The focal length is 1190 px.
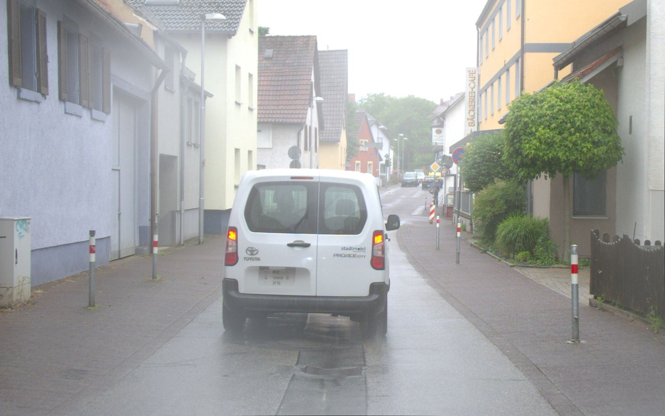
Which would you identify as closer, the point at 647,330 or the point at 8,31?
the point at 647,330

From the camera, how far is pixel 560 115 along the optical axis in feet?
80.6

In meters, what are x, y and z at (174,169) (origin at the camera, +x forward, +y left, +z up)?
(31.40, 4.12, 0.91)

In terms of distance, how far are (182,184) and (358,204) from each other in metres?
19.8

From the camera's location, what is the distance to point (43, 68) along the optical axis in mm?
16749

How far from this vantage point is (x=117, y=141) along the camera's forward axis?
73.2 feet

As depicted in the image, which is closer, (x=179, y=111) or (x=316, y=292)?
(x=316, y=292)

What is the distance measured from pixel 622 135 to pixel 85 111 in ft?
37.4

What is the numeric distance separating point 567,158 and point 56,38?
37.5ft

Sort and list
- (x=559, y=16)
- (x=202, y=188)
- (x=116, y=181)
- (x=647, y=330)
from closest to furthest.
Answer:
(x=647, y=330) < (x=116, y=181) < (x=202, y=188) < (x=559, y=16)

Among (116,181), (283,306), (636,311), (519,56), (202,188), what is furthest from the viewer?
(519,56)

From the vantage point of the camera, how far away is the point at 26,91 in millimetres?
15549

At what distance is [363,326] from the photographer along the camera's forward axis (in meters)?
12.2

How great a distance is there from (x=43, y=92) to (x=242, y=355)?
6.30 meters

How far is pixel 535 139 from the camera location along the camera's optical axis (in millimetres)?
24741

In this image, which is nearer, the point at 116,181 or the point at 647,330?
the point at 647,330

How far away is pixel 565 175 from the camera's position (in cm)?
2715

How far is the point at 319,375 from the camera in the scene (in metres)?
10.2

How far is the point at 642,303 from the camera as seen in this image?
13.4 meters

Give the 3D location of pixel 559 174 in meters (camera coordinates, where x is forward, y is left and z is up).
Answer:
(25.50, -4.92, 0.62)

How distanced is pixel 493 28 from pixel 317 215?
152 feet

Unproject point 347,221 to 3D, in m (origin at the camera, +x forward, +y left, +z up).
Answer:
(12.00, -0.17, -0.17)

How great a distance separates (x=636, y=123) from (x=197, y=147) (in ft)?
41.3
